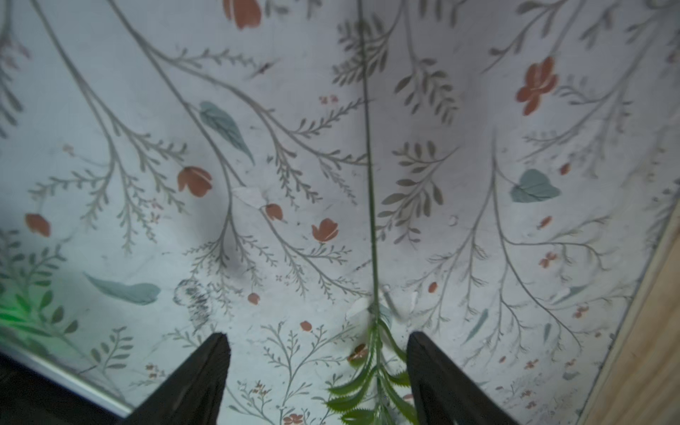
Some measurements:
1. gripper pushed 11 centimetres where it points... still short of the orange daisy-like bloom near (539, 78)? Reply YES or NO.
NO
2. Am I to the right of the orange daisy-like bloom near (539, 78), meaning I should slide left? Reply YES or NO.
NO
